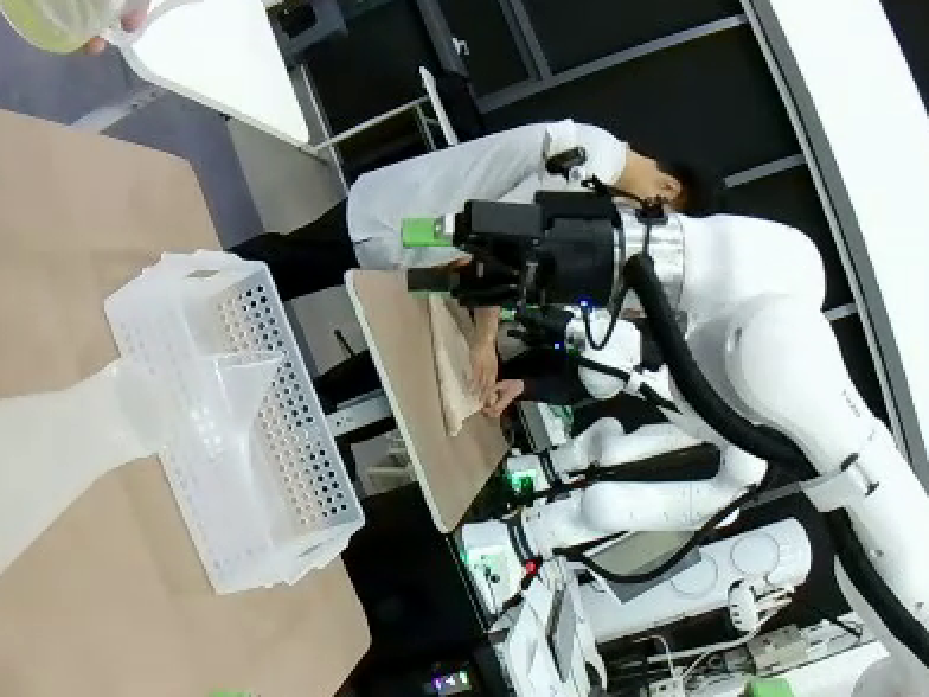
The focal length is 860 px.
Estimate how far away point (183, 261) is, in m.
0.660
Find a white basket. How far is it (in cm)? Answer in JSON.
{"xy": [257, 477], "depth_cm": 82.6}
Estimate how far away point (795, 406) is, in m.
0.614
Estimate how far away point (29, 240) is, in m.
0.570
